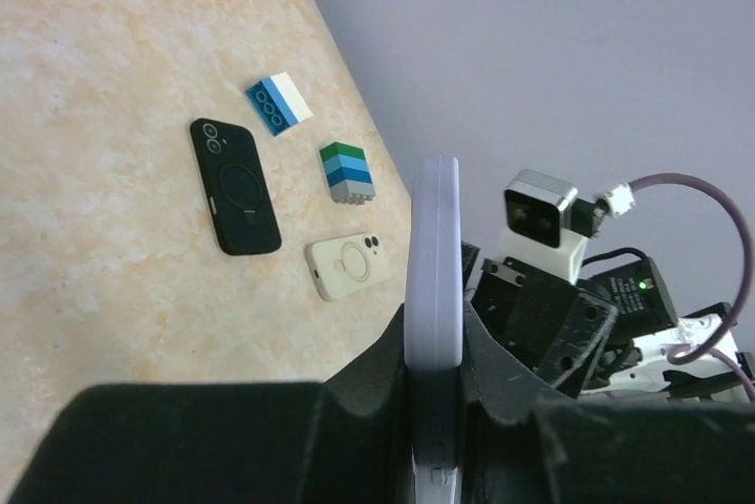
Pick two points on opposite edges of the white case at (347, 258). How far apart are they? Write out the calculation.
Actual size: about 7.5 cm
Opposite edges: (340, 237), (357, 290)
Size in the image = sqrt((357 - 340)^2 + (290 - 237)^2) = 56 px
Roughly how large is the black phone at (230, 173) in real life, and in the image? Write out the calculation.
Actual size: about 15.2 cm
Opposite edges: (216, 121), (253, 255)
Size in the image = sqrt((253 - 216)^2 + (255 - 121)^2) = 139 px
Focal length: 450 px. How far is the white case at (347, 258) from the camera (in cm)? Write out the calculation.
Distance from the camera = focal length * actual size / size in the image = 450 * 7.5 / 56 = 60.3 cm
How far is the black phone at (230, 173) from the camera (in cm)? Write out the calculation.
Distance from the camera = focal length * actual size / size in the image = 450 * 15.2 / 139 = 49.2 cm
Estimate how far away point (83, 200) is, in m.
0.362
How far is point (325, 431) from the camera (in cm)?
3.6
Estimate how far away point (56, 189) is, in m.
0.347
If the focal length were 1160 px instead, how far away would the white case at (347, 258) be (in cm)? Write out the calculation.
Distance from the camera = focal length * actual size / size in the image = 1160 * 7.5 / 56 = 155.4 cm
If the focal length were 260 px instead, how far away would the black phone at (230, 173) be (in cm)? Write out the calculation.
Distance from the camera = focal length * actual size / size in the image = 260 * 15.2 / 139 = 28.4 cm
